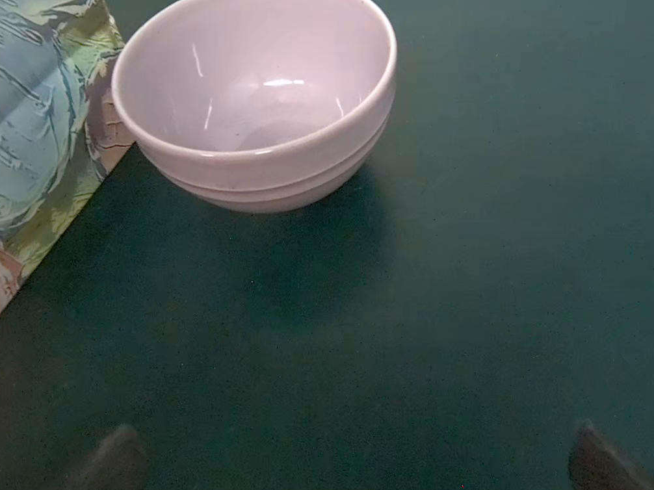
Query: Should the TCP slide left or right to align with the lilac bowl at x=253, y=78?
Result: Left
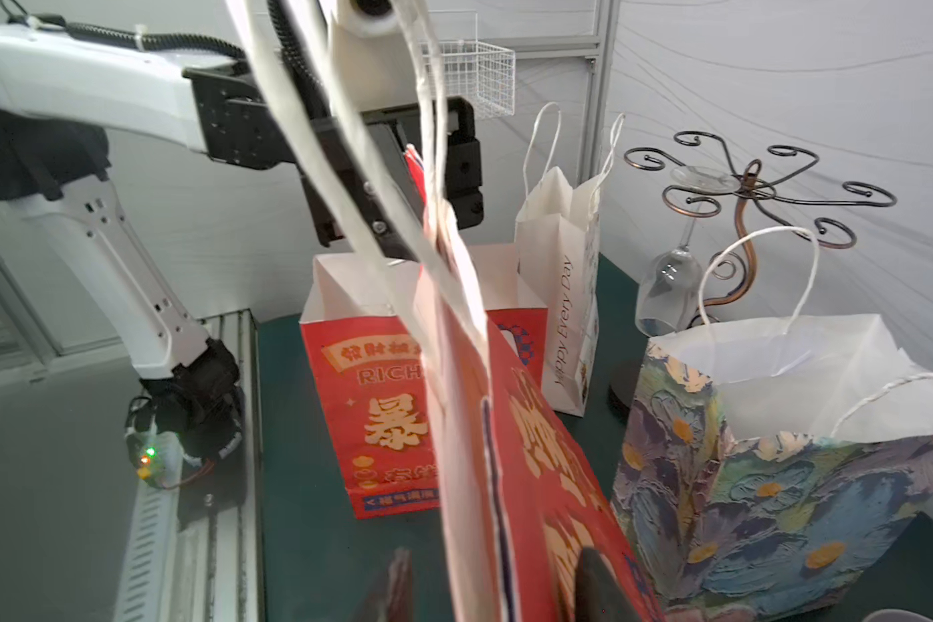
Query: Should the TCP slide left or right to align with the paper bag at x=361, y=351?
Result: Left
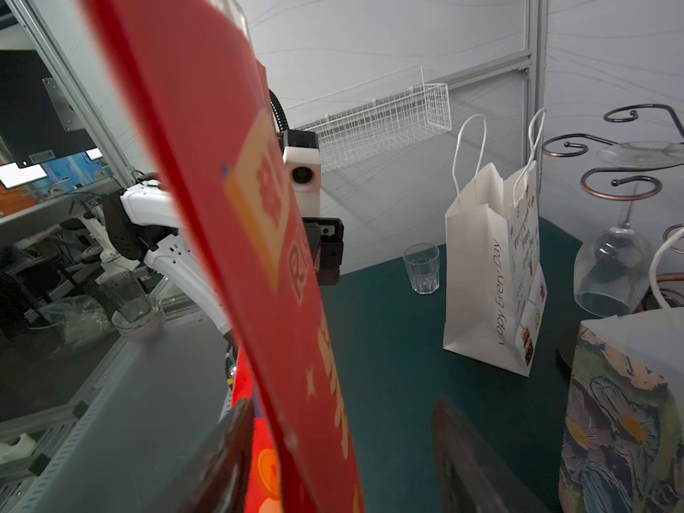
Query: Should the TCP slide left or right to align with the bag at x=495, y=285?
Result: Right
